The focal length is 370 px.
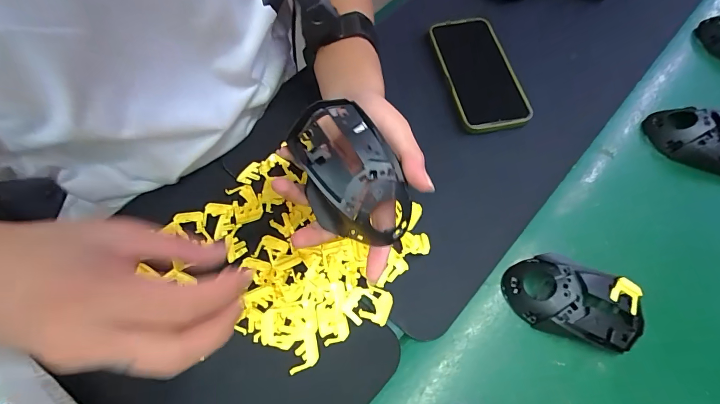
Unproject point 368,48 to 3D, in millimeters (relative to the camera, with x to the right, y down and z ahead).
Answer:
(9, -149, 356)

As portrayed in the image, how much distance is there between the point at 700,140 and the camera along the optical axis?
389 mm

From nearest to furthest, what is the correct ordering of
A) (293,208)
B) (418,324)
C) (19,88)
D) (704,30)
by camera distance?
(19,88) → (418,324) → (293,208) → (704,30)

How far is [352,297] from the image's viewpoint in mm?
322

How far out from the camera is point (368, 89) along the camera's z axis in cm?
31.1

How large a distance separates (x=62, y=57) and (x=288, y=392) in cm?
28.8

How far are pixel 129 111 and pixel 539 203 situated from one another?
0.379m

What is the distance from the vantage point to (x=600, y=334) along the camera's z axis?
30.9 cm

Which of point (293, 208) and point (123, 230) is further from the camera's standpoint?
point (293, 208)

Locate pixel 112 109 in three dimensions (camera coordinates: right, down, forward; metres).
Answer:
(-0.177, -0.066, 0.262)

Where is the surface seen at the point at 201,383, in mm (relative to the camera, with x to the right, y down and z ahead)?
(-137, 157, 316)

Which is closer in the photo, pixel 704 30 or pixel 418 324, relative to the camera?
pixel 418 324

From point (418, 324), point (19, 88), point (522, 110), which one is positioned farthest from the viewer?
point (522, 110)

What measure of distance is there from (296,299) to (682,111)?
0.454 metres

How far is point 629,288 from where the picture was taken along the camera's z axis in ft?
1.062

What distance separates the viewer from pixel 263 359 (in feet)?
1.068

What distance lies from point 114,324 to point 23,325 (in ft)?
0.173

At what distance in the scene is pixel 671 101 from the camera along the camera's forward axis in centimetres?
94.9

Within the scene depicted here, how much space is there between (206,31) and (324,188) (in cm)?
15.6

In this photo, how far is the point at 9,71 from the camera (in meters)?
0.200

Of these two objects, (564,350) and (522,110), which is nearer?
(564,350)

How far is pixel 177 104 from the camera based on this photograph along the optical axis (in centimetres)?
30.6

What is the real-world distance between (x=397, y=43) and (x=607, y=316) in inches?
15.87
